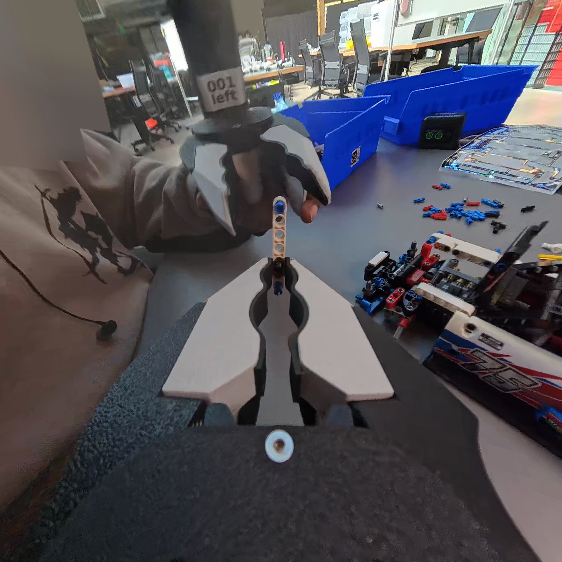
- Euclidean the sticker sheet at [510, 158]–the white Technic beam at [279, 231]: 49 cm.
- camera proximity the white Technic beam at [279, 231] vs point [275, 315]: The white Technic beam at [279, 231].
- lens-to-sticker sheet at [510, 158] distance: 39 cm.
